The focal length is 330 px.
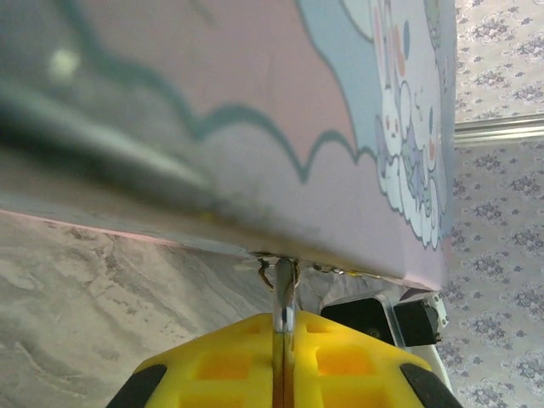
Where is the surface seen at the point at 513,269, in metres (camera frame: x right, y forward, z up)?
(0.446, 0.619, -0.121)

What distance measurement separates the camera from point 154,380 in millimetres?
59

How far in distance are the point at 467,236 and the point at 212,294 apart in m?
0.695

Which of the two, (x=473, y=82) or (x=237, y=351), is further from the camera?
(x=473, y=82)

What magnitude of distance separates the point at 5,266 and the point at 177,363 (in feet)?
0.142

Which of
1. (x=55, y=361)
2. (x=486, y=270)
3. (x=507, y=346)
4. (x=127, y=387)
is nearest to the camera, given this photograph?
(x=127, y=387)

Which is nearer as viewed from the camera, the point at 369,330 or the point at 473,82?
the point at 369,330

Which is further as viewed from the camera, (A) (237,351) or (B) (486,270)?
(B) (486,270)

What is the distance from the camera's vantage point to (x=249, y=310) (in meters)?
0.145

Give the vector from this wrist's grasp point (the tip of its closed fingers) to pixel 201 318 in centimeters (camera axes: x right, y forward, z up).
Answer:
(-2.8, 2.8, -0.6)

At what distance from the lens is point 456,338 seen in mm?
617

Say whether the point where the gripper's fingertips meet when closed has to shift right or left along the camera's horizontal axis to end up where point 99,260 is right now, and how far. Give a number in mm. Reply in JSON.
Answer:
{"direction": "left", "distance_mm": 48}

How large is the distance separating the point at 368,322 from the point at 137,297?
13.4 cm

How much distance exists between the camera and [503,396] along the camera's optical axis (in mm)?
552

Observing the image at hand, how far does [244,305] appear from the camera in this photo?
0.466 ft

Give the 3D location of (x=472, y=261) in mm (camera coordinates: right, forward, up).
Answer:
(389, 657, -113)

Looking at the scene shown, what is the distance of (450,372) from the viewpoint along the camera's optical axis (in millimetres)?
599

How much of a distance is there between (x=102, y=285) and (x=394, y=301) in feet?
0.510

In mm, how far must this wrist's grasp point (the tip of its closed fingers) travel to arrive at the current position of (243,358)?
26

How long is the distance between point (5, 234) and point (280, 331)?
6.2cm

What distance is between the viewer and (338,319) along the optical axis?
19.6 centimetres

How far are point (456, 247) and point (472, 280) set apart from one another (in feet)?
0.234

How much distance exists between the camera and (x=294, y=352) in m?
0.068

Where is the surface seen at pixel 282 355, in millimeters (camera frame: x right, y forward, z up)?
(1, 67, -30)

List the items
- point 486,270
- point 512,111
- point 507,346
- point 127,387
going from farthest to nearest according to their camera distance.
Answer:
point 512,111, point 486,270, point 507,346, point 127,387

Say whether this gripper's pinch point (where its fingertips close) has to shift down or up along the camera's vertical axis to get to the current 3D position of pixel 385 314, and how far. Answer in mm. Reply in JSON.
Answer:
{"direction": "down", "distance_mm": 25}

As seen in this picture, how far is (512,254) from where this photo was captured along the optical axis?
630mm
